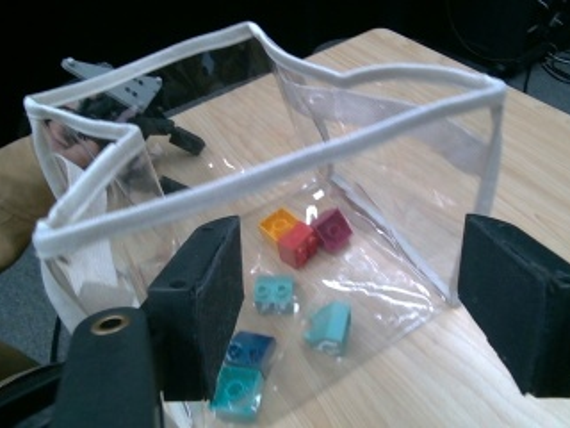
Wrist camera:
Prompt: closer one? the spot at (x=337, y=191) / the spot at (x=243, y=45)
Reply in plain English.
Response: The spot at (x=243, y=45) is closest.

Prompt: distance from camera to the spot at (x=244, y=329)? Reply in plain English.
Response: It's roughly 34.1cm from the lens.

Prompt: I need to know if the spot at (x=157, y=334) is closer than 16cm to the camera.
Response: Yes

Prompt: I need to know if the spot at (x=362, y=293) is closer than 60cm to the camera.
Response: Yes

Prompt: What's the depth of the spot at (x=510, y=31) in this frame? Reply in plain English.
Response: The depth is 146.8cm.

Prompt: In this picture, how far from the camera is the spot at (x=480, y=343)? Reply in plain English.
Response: Roughly 30.5cm.

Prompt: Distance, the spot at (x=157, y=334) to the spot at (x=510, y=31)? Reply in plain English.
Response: My estimate is 183.8cm.

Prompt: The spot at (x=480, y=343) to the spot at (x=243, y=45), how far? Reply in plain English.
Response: Straight line: 32.1cm.

